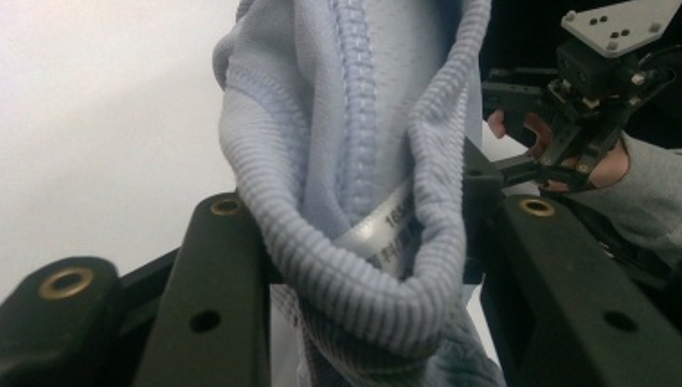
Give an estimate of the distance between the point at (x=22, y=137) and the white label at pixel (x=385, y=231). [centimetres] Digits only.
24.6
Find the real distance, not the image one, between the point at (x=610, y=58) and the point at (x=274, y=218). [centimetres] Digits only.
28.5
Which sits closer to the camera, the point at (x=22, y=137) or the point at (x=274, y=218), in this frame?
point at (x=274, y=218)
I need the actual distance from the point at (x=385, y=179) to the point at (x=373, y=173), not the on-screen one. [centimetres] Digits only.
0.3
If I'm looking through this camera, how far away is the white label at pixel (x=385, y=231) in centimetres? Digits only.
7.5
From the point at (x=299, y=314), how far is the point at (x=353, y=243) in centimetres? Digits only.
1.8
I want to know how far the point at (x=353, y=243) is from the camera. [centimetres] Digits only.
7.3
Order the point at (x=610, y=58) and the point at (x=385, y=179) by distance to the camera: which is closest?
point at (x=385, y=179)
